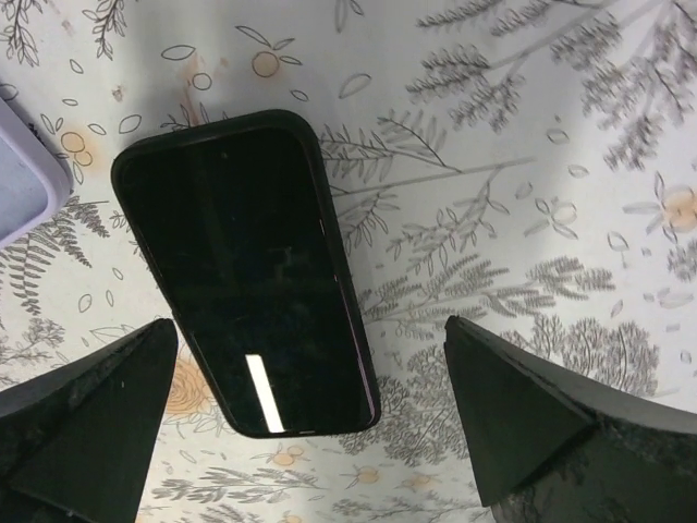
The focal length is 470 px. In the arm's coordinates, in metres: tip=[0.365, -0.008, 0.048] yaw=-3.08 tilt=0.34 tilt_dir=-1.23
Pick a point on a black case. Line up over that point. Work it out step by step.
Black case: pixel (277, 119)
Where the gripper would land: (318, 269)
Gap right in the picture: about -0.014 m
Gap up in the picture: about 0.055 m
Picture right, in the arm's axes = (cos(yaw), sin(yaw)) = (cos(-3.08), sin(-3.08)) = (-0.998, -0.062)
Picture up, in the arm's axes = (-sin(yaw), cos(yaw)) = (0.062, -0.998)
Move = gap right * picture right + gap up * picture up = -0.014 * (-0.998, -0.062) + 0.055 * (0.062, -0.998) = (0.017, -0.054) m
Target = tip + move = (0.365, -0.008) + (0.017, -0.054) = (0.382, -0.062) m
Distance to move = sqrt(0.017^2 + (-0.054)^2) = 0.057 m
Lined up before the move (within 0.02 m)? 0.057 >= 0.02, so no
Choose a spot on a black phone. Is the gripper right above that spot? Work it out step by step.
Black phone: pixel (221, 190)
Where the gripper would land: (318, 269)
Gap right in the picture: about -0.034 m
Gap up in the picture: about 0.030 m
Picture right, in the arm's axes = (cos(yaw), sin(yaw)) = (cos(-3.08), sin(-3.08)) = (-0.998, -0.062)
Picture up, in the arm's axes = (-sin(yaw), cos(yaw)) = (0.062, -0.998)
Move = gap right * picture right + gap up * picture up = -0.034 * (-0.998, -0.062) + 0.030 * (0.062, -0.998) = (0.036, -0.028) m
Target = tip + move = (0.365, -0.008) + (0.036, -0.028) = (0.401, -0.036) m
Distance to move = sqrt(0.036^2 + (-0.028)^2) = 0.046 m
Lined up (within 0.02 m)? 0.046 >= 0.02, so no
